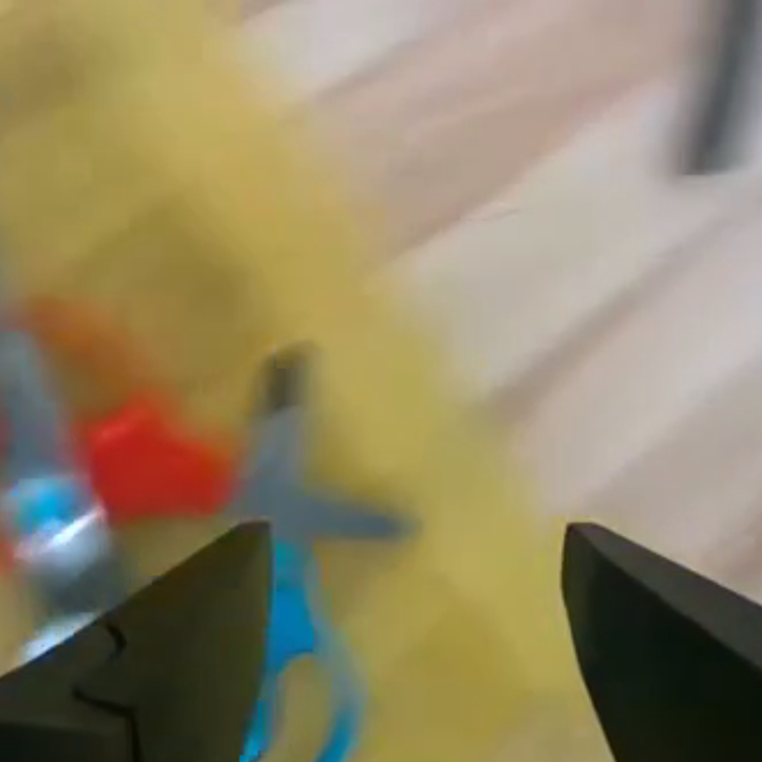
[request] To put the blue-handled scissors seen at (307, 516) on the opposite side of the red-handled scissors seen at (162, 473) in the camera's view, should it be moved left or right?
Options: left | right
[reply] left
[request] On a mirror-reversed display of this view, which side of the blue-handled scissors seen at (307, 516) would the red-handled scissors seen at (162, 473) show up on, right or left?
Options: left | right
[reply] right
